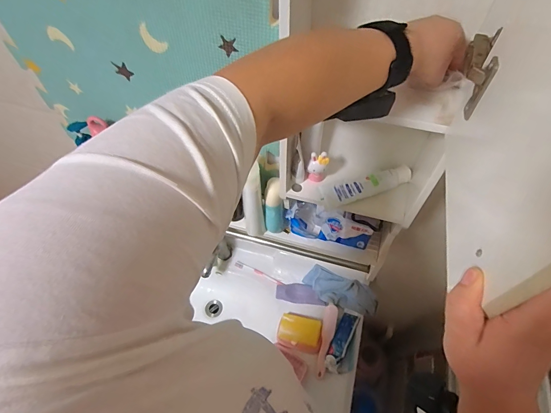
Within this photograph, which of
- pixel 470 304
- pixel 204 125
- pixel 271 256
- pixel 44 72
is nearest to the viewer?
pixel 204 125

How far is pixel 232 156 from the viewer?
0.666ft

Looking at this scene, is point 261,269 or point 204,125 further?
point 261,269

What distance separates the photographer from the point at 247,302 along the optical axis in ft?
3.56

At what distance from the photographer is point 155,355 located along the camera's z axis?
0.15m

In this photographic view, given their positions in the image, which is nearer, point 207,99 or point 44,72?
point 207,99

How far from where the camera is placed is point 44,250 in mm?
123

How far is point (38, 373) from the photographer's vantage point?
113 mm

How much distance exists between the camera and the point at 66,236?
0.13 meters

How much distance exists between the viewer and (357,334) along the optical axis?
0.91m

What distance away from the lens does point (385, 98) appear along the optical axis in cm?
35.9

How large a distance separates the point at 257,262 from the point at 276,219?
0.40 m

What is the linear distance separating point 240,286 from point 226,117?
957 millimetres

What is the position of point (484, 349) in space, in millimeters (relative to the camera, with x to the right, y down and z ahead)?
(145, 99, 222)

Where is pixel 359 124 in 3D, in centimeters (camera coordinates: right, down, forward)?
(14.8, -14.4, 56.3)

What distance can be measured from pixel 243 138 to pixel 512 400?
0.26 meters

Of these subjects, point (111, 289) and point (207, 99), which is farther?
point (207, 99)

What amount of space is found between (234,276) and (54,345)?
99.7 cm

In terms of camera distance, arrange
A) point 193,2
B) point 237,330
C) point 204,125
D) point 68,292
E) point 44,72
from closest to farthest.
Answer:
point 68,292 → point 204,125 → point 237,330 → point 193,2 → point 44,72

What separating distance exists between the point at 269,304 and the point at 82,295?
968mm

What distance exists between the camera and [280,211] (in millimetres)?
694

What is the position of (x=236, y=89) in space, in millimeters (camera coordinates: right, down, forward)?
(-26, -77, 210)

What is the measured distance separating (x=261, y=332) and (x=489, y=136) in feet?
2.81
